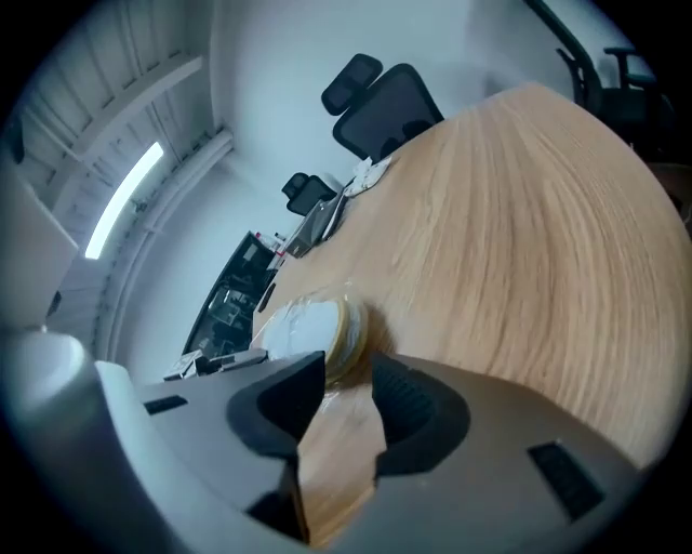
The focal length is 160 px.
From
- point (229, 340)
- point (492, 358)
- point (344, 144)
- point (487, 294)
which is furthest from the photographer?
point (229, 340)

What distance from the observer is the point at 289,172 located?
197.2cm

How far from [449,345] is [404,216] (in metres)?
0.18

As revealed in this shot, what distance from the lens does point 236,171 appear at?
2.22 metres

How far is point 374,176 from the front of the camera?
1.375ft

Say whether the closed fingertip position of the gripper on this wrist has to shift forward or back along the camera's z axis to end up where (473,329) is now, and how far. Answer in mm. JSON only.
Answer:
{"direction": "back", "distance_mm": 19}

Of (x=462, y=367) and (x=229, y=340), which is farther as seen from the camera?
(x=229, y=340)

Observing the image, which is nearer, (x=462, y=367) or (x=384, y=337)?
(x=462, y=367)

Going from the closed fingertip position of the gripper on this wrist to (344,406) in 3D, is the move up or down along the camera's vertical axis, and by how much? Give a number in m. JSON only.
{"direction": "down", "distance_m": 0.061}

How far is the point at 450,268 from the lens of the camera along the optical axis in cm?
12.4

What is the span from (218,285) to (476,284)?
333.7 centimetres

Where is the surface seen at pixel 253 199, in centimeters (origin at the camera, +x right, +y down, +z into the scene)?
(-167.3, -136.9, 252.8)

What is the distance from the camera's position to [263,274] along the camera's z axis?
2846mm

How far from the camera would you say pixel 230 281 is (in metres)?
2.56

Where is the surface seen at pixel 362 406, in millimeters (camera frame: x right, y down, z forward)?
(12, 103, 111)

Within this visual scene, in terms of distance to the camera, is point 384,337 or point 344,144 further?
point 344,144

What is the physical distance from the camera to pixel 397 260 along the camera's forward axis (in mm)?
184

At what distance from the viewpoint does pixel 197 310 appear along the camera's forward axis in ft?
7.24

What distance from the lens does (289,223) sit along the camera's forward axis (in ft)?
9.30

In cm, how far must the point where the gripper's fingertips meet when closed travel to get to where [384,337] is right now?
5.2

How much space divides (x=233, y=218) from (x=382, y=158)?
2746 mm

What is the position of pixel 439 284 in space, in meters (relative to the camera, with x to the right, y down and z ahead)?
(0.076, 0.006, 0.125)

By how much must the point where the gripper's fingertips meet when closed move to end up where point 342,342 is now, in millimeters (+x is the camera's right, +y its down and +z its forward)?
(2, 1, 22)

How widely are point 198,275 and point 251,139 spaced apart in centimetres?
227.0

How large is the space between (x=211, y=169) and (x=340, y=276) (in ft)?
11.73

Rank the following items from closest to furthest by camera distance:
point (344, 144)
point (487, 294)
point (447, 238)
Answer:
point (487, 294), point (447, 238), point (344, 144)
